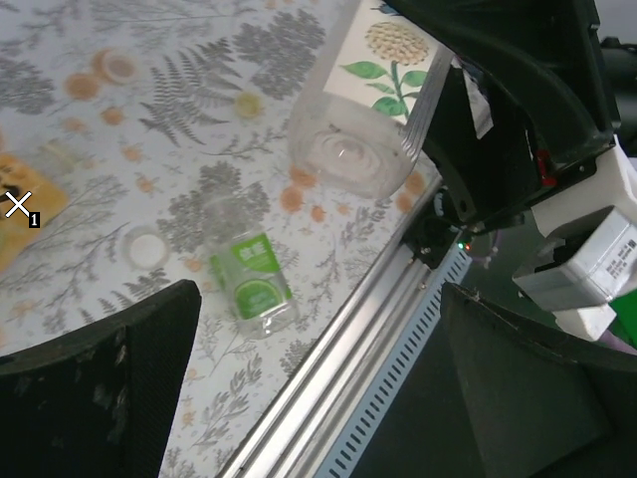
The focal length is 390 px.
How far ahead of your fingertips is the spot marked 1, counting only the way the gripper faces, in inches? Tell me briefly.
5.2 inches forward.

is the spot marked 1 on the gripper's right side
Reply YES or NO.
NO

